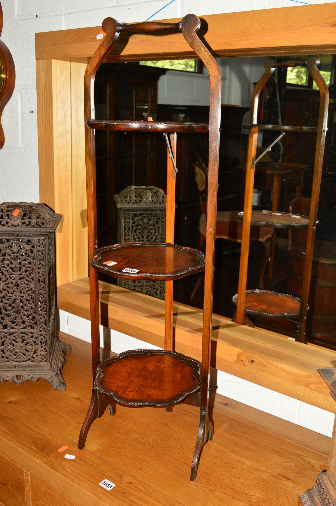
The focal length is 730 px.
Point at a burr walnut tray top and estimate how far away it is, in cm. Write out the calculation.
Position in the image: (147, 125)
Endpoints: (86, 123), (207, 128)
Apparent size = √((207 − 86)² + (128 − 123)²) = 121 px
True size ≈ 25.5 cm
Depth = focal length × true size ÷ apparent size = 730 × 25.5 ÷ 121 = 153.8 cm
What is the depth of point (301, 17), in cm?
158.1
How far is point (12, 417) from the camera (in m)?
1.812
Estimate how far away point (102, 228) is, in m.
2.207
